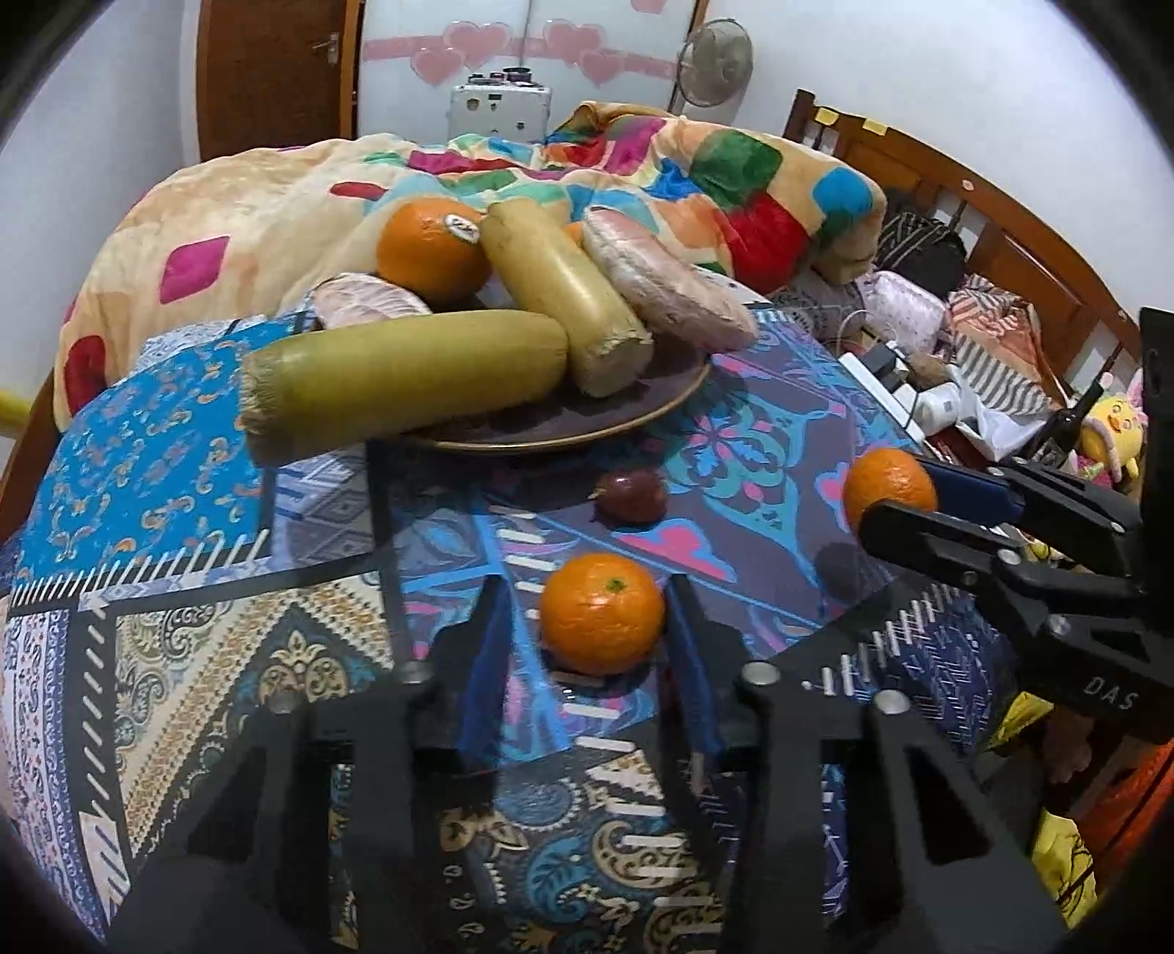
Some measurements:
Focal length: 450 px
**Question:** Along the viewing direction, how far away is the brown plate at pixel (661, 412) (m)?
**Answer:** 0.156

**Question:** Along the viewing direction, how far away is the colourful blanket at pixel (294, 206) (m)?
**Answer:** 0.364

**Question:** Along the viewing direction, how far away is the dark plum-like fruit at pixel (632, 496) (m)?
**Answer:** 0.146

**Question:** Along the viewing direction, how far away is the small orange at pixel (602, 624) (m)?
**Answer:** 0.102

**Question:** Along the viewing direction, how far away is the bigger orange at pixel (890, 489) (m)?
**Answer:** 0.116

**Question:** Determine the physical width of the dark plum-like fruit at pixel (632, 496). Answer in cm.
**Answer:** 2.5

